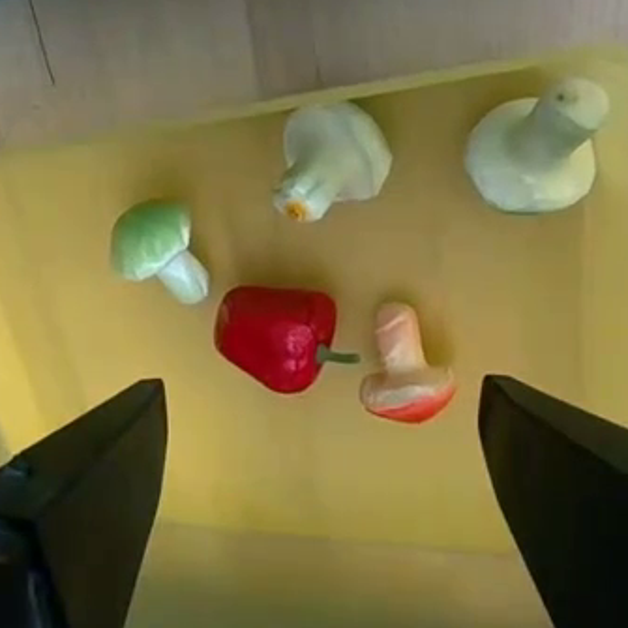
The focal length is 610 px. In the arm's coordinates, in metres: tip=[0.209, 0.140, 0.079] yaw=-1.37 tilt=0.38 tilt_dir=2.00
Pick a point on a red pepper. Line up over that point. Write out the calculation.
Red pepper: pixel (276, 336)
Going straight down, the gripper lands at: (407, 249)
Error right in the picture ≈ -0.032 m
Error up in the picture ≈ -0.023 m
Picture right, in the arm's axes = (cos(yaw), sin(yaw)) = (cos(-1.37), sin(-1.37)) = (0.199, -0.980)
Picture up, in the arm's axes = (-sin(yaw), cos(yaw)) = (0.980, 0.199)
Move = error right · picture right + error up · picture up = -0.032 · (0.199, -0.980) + (-0.023) · (0.980, 0.199) = (-0.029, 0.027) m
Target = tip + move = (0.209, 0.140) + (-0.029, 0.027) = (0.180, 0.167) m
Length of the move = √((-0.029)² + 0.027²) = 0.040 m
Lined up already (within 0.02 m)? 0.040 ≥ 0.02, so no
